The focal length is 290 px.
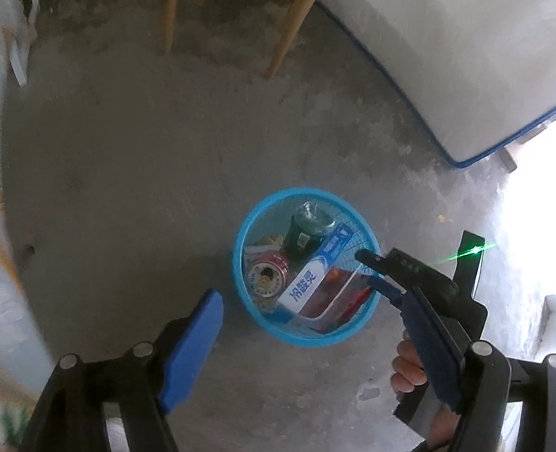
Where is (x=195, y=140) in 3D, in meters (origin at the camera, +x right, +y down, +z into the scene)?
(-0.206, -0.207, 0.664)

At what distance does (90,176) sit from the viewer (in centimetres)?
55.3

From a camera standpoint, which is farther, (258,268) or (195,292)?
(195,292)

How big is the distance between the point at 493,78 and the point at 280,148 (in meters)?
0.788

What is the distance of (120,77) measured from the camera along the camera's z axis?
648mm

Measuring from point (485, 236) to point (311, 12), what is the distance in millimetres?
1251

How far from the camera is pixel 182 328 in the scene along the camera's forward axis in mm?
97

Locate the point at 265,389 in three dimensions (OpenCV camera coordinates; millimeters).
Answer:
(-36, 343, 529)

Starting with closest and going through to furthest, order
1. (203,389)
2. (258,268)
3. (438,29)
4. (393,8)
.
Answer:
(258,268) < (203,389) < (438,29) < (393,8)

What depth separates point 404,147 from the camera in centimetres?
90.8

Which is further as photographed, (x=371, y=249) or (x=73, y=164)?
(x=73, y=164)

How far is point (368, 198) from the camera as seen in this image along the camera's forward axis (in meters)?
0.774

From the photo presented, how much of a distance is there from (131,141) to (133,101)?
0.132 metres

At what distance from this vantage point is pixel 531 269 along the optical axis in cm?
101.2

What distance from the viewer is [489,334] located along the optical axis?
78.4 cm

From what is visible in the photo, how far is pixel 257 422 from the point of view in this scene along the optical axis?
0.498 meters

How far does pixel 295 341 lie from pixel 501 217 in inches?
47.51

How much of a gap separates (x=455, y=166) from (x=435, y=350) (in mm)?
1145

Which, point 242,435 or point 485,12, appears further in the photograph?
point 485,12

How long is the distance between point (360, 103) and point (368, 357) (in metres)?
0.813

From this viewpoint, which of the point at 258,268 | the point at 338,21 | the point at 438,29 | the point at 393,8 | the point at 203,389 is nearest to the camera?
the point at 258,268

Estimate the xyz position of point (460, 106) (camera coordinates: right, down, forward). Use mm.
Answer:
(665, -448, 836)

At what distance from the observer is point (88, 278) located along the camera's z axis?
0.492 m
